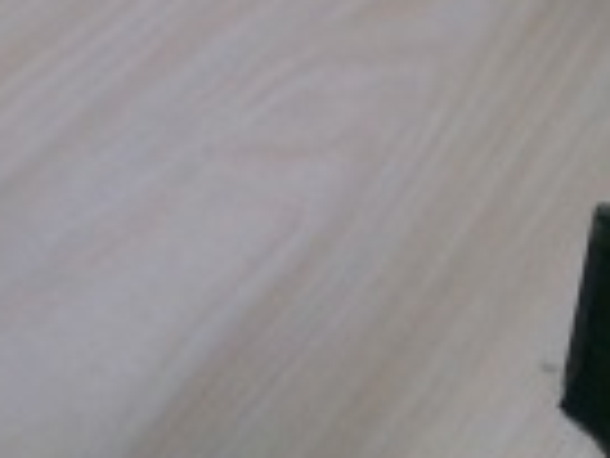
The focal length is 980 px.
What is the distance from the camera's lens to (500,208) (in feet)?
0.827

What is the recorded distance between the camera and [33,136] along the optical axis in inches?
9.31

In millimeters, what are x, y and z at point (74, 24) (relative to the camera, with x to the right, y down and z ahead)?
(-63, -56, 257)

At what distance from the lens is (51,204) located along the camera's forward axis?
0.228 metres

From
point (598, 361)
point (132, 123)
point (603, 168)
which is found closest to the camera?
point (598, 361)

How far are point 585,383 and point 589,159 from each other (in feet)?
0.558

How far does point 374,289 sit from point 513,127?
0.064 meters

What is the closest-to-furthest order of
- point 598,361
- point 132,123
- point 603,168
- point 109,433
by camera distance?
point 598,361
point 109,433
point 132,123
point 603,168

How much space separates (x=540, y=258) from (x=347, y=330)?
0.171ft

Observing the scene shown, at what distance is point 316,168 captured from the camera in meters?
0.248

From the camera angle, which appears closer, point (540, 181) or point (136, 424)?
point (136, 424)

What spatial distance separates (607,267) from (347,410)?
4.87 inches

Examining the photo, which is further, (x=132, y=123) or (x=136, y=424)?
(x=132, y=123)

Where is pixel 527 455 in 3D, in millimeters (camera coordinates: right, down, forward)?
(45, 48, 221)

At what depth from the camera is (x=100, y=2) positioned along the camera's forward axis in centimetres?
26.3

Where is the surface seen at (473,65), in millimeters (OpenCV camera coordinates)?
(44, -44, 276)

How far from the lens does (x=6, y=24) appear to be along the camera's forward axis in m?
0.253

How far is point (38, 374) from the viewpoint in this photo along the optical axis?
20.7 centimetres

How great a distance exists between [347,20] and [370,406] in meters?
0.112

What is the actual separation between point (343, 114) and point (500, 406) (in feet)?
0.270

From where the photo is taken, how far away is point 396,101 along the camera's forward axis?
10.39 inches

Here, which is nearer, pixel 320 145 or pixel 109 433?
pixel 109 433

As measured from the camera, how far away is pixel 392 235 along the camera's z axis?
9.55 inches
